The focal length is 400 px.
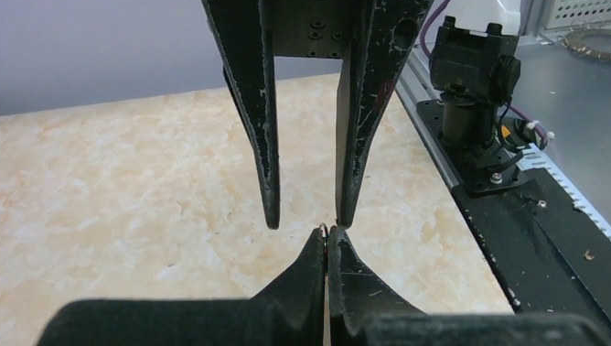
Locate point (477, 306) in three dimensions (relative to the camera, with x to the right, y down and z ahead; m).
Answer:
(0.148, 0.114, 0.326)

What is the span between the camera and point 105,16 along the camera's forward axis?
0.665 meters

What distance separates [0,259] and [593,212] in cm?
62.1

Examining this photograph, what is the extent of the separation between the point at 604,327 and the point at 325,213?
0.879ft

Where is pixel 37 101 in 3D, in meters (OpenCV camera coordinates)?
(-0.485, -0.130, 0.746)

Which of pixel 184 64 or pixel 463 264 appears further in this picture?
pixel 184 64

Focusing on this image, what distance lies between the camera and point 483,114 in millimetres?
442

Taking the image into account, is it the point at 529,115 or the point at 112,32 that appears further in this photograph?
the point at 112,32

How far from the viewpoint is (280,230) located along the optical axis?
42.1 centimetres

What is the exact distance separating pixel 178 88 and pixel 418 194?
50.6cm

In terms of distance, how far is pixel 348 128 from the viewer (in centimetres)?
14.0

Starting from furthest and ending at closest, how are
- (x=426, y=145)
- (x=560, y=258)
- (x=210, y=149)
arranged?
(x=210, y=149) → (x=426, y=145) → (x=560, y=258)

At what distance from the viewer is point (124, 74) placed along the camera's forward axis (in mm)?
726

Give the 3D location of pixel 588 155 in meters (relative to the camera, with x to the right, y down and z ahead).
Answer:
(0.343, -0.022, 0.455)

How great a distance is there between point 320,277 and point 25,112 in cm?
85.4

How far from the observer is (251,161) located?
1.707 ft

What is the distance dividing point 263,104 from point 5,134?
27.13 inches

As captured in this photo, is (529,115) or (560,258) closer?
(560,258)

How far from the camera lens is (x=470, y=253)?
370mm

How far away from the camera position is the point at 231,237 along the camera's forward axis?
16.57 inches

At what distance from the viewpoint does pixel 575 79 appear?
0.594 metres

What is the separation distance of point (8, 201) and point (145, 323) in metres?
0.593

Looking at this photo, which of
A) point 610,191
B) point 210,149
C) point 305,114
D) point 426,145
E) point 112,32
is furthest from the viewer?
point 112,32
